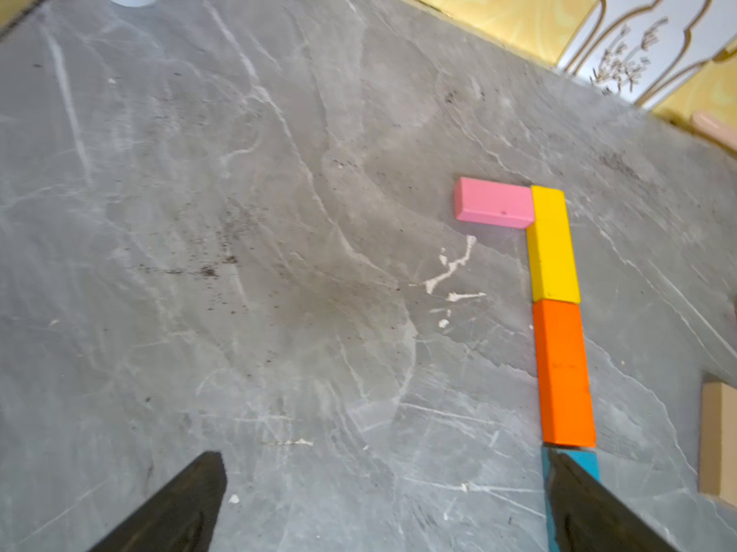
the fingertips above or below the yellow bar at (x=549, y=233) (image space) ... Below
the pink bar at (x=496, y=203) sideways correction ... Right by 9.1 cm
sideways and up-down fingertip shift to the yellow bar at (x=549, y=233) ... Right by 13.3 cm / up by 0.5 cm
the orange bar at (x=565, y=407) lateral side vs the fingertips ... Right
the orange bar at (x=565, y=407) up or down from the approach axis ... Down
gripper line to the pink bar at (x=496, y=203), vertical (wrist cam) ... Up by 2.5 cm
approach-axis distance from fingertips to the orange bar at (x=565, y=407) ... 9.6 cm
